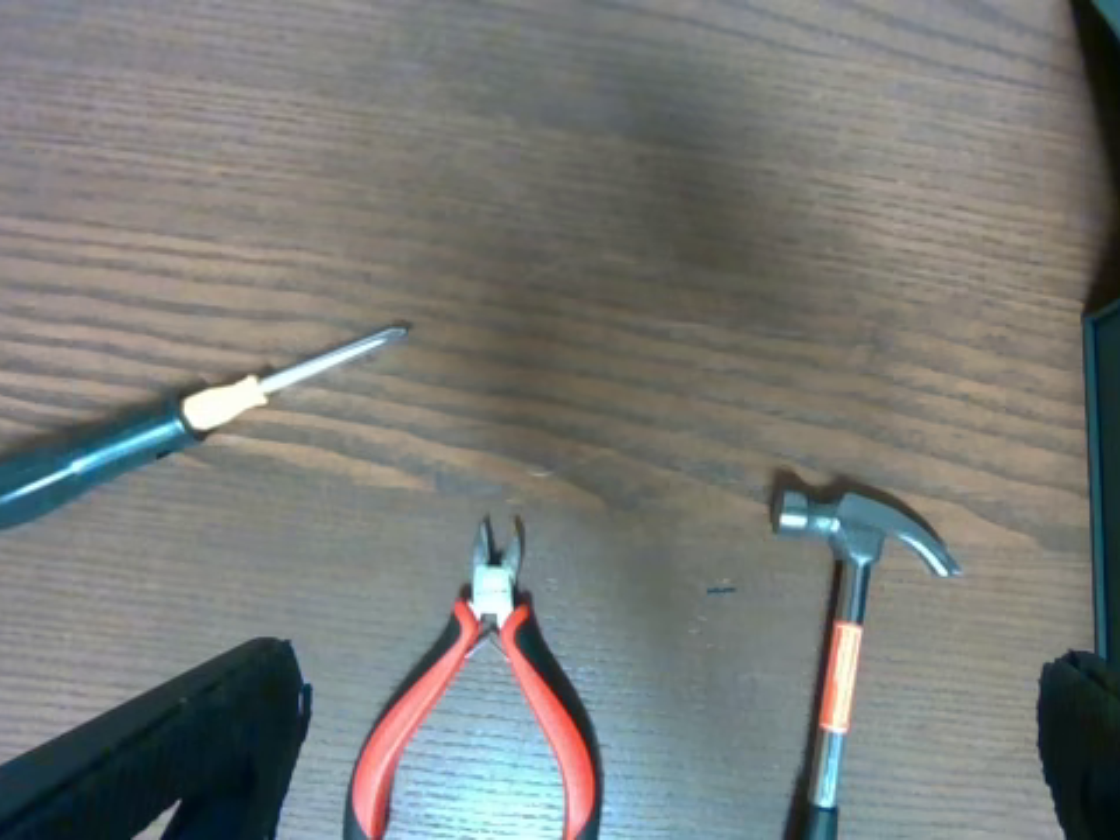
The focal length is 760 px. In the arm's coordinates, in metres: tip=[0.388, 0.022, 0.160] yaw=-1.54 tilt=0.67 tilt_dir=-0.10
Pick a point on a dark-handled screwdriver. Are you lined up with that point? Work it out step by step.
Dark-handled screwdriver: pixel (12, 488)
Spot straight below the gripper: (618, 620)
Offset right in the picture ≈ -0.189 m
Offset up in the picture ≈ 0.039 m
Picture right, in the arm's axes = (cos(yaw), sin(yaw)) = (cos(-1.54), sin(-1.54)) = (0.031, -1.000)
Picture up, in the arm's axes = (-sin(yaw), cos(yaw)) = (1.000, 0.031)
Move = offset right × picture right + offset up × picture up = -0.189 × (0.031, -1.000) + 0.039 × (1.000, 0.031) = (0.033, 0.190) m
Target = tip + move = (0.388, 0.022) + (0.033, 0.190) = (0.421, 0.212) m
Distance to move = √(0.033² + 0.190²) = 0.193 m
Lined up (within 0.02 m)? 0.193 ≥ 0.02, so no
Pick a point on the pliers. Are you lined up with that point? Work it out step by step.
Pliers: pixel (491, 610)
Spot straight below the gripper: (618, 620)
Offset right in the picture ≈ -0.042 m
Offset up in the picture ≈ 0.003 m
Picture right, in the arm's axes = (cos(yaw), sin(yaw)) = (cos(-1.54), sin(-1.54)) = (0.031, -1.000)
Picture up, in the arm's axes = (-sin(yaw), cos(yaw)) = (1.000, 0.031)
Move = offset right × picture right + offset up × picture up = -0.042 × (0.031, -1.000) + 0.003 × (1.000, 0.031) = (0.002, 0.042) m
Target = tip + move = (0.388, 0.022) + (0.002, 0.042) = (0.390, 0.064) m
Distance to move = √(0.002² + 0.042²) = 0.042 m
Lined up (within 0.02 m)? 0.042 ≥ 0.02, so no
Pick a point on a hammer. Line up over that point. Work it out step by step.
Hammer: pixel (859, 521)
Spot straight below the gripper: (618, 620)
Offset right in the picture ≈ 0.082 m
Offset up in the picture ≈ 0.034 m
Picture right, in the arm's axes = (cos(yaw), sin(yaw)) = (cos(-1.54), sin(-1.54)) = (0.031, -1.000)
Picture up, in the arm's axes = (-sin(yaw), cos(yaw)) = (1.000, 0.031)
Move = offset right × picture right + offset up × picture up = 0.082 × (0.031, -1.000) + 0.034 × (1.000, 0.031) = (0.037, -0.081) m
Target = tip + move = (0.388, 0.022) + (0.037, -0.081) = (0.425, -0.059) m
Distance to move = √(0.037² + (-0.081)²) = 0.089 m
Lined up already (within 0.02 m)? 0.089 ≥ 0.02, so no
